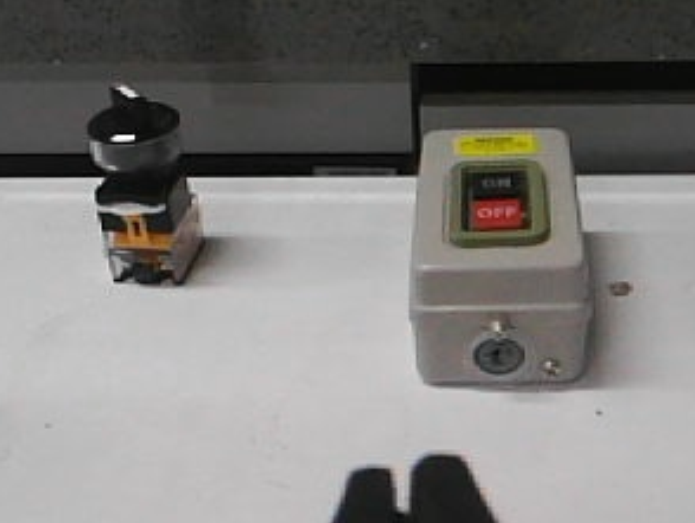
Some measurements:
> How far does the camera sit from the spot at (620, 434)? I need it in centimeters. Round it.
37 cm or so.
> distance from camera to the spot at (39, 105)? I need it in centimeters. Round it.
That's 54 cm.
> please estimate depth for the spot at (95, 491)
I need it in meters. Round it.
It's 0.37 m away.
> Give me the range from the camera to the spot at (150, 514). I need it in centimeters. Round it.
Roughly 36 cm from the viewpoint.
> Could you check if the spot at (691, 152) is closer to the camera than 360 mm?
nope
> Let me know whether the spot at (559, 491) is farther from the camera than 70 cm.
nope
